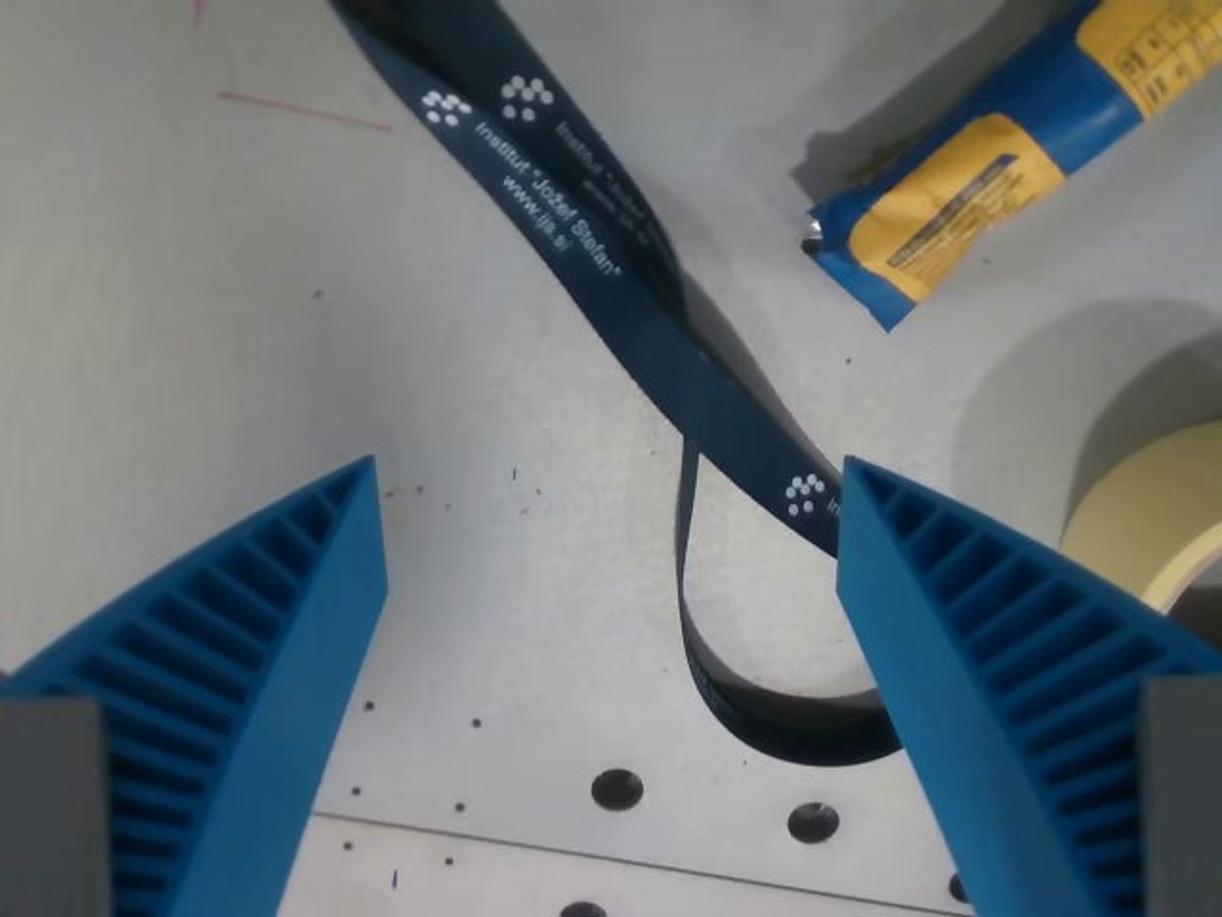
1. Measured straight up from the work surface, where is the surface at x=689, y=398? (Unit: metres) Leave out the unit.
0.019
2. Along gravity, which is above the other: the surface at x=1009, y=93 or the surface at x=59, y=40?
surface at x=1009, y=93
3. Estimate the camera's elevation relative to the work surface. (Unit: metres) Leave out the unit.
0.316
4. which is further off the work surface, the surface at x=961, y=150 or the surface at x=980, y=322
surface at x=961, y=150
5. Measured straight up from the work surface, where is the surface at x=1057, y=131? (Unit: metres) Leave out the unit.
0.033
